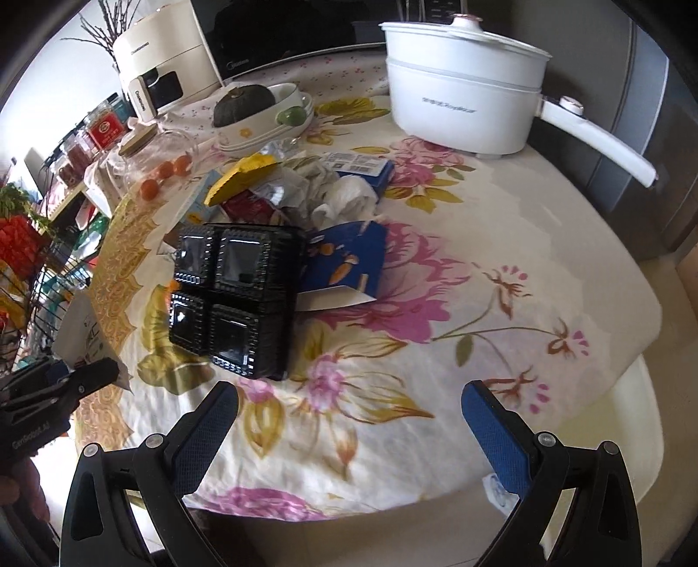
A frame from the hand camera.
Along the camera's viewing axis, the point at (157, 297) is twenty-five centimetres out.
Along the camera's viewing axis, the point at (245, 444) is eighteen centimetres out.
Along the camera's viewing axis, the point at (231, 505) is sixteen centimetres out.
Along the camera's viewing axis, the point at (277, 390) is nineteen centimetres out.
